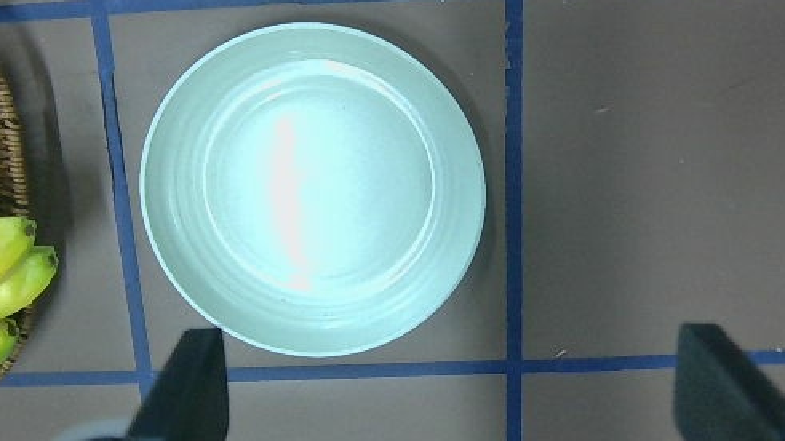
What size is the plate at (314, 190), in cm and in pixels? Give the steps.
True size ≈ 19.7 cm
Edges: (141, 189), (483, 189)
Apparent size = 483 - 141 = 342 px
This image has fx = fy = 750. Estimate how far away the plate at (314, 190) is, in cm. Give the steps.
Distance = focal length * true size / apparent size = 750 * 19.7 / 342 = 43.2 cm
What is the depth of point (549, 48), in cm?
43.0
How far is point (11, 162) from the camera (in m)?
0.417
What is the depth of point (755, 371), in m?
0.123
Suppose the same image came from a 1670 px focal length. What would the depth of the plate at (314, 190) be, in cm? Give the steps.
Distance = focal length * true size / apparent size = 1670 * 19.7 / 342 = 96.2 cm
